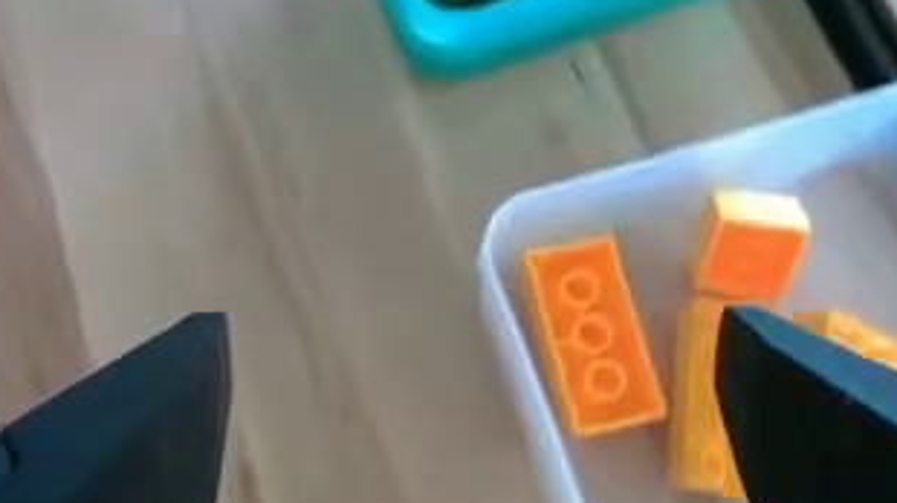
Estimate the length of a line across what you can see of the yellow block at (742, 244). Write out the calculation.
Actual size ≈ 3.5 cm
Edges: (702, 236), (798, 257)
Size in the image = √((798 - 702)² + (257 - 236)²) = 98 px
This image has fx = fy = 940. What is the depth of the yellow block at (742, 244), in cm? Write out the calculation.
Distance = focal length × actual size / size in the image = 940 × 3.5 / 98 = 33.6 cm
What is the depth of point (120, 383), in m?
0.085
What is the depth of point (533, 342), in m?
0.338
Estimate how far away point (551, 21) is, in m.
0.352
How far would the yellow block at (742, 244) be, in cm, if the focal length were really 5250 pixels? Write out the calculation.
Distance = focal length × actual size / size in the image = 5250 × 3.5 / 98 = 187.5 cm
